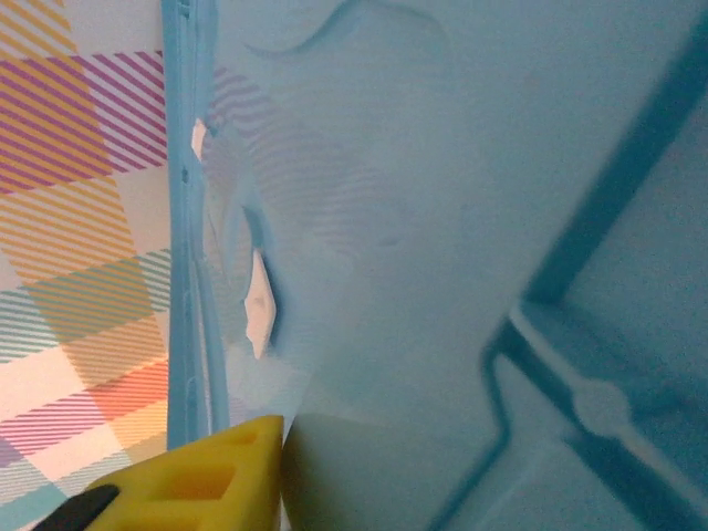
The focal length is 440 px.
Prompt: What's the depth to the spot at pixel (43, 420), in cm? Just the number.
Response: 47.4

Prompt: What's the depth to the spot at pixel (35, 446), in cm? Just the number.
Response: 49.6

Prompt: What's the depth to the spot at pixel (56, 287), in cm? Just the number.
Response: 36.3

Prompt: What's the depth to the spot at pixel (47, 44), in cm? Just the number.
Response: 24.7

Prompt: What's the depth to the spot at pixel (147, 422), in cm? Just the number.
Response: 58.9

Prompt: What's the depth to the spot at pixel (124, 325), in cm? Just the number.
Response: 43.7

